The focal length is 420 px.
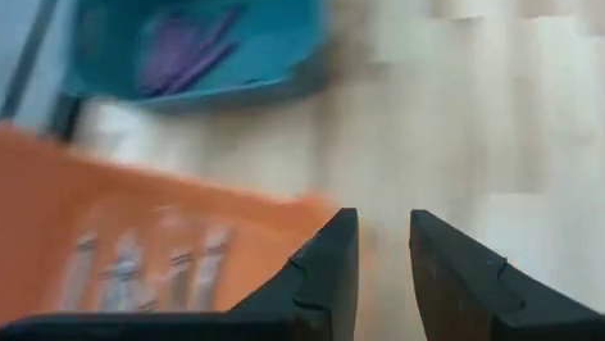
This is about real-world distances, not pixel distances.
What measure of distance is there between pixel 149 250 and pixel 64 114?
0.162 metres

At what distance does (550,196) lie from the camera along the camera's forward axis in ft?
0.950

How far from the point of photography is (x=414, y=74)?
34.2 centimetres

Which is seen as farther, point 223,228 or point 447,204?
point 223,228

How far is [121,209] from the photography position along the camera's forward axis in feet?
1.195

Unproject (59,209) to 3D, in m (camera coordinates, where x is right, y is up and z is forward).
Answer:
(-0.189, -0.030, 0.348)

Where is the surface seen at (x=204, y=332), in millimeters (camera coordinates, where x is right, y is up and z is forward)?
(-8, -14, 36)

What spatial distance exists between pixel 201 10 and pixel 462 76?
25.2 centimetres

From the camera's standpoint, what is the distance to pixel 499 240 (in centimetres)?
29.1

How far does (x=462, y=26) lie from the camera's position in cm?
34.3

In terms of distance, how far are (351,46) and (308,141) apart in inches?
3.75

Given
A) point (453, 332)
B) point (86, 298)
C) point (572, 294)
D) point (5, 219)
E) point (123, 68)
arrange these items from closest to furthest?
point (453, 332) → point (572, 294) → point (5, 219) → point (86, 298) → point (123, 68)

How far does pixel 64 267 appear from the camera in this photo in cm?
36.0

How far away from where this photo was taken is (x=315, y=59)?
1.002ft

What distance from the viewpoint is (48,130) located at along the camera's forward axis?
15.64 inches

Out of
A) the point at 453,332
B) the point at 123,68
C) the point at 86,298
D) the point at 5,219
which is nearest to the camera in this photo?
the point at 453,332

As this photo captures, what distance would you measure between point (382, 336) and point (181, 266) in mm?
164

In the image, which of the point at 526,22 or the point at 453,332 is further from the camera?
the point at 526,22

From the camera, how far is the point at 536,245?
28.4cm

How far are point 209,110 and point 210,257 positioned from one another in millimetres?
126

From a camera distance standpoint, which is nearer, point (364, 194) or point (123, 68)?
point (364, 194)

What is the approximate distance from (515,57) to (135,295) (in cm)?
36.0

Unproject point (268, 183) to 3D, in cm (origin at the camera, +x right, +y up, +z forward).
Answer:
(-2.7, -1.1, 34.6)
